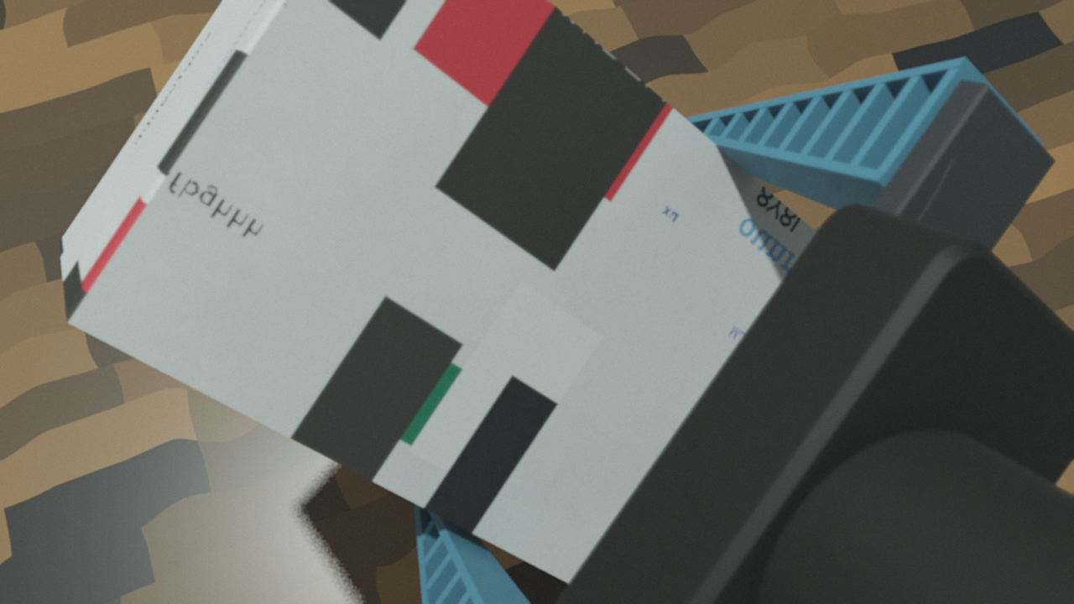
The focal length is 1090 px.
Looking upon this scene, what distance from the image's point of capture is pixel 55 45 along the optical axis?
1.364 ft

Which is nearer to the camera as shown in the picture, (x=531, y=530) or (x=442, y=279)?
(x=442, y=279)

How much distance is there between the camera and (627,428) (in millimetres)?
219

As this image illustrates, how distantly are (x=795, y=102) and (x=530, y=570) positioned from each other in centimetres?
19.7

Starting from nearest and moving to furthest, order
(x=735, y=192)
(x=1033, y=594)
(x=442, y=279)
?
(x=1033, y=594), (x=442, y=279), (x=735, y=192)

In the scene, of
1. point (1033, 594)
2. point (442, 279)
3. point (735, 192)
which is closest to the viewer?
point (1033, 594)

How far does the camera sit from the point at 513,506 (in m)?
0.213

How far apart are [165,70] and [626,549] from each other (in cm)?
32.9

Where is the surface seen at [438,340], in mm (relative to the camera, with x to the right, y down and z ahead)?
(-18, 7, 197)

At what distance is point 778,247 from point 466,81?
76 mm

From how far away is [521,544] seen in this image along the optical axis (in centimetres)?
21.6

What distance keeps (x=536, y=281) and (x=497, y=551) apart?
0.166 meters

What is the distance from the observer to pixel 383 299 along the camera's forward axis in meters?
0.191

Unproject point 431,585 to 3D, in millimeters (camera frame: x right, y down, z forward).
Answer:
(-20, 53, 205)

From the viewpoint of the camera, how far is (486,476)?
8.20 inches

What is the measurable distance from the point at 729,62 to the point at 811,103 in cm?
22.9

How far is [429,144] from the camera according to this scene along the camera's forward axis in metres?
0.187

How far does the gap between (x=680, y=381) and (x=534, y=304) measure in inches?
1.51

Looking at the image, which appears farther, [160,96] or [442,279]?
[160,96]

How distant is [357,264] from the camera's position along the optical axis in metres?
0.187

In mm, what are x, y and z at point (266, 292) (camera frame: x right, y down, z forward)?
(-45, -2, 182)

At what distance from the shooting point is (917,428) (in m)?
0.136
